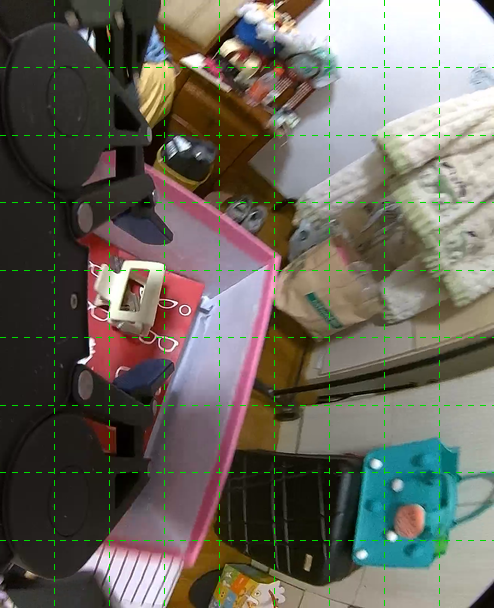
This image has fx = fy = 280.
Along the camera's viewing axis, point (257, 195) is 1488 mm out.
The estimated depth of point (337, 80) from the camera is 891 mm.
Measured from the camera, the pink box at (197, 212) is 191 mm away.
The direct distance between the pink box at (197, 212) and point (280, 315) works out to 1138 mm.
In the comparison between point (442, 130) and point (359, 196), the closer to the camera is point (442, 130).
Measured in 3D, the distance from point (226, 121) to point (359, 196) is 554 mm.
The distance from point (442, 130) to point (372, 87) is 663 mm.
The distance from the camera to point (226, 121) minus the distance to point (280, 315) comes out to -397 mm.
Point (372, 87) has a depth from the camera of 852 mm.
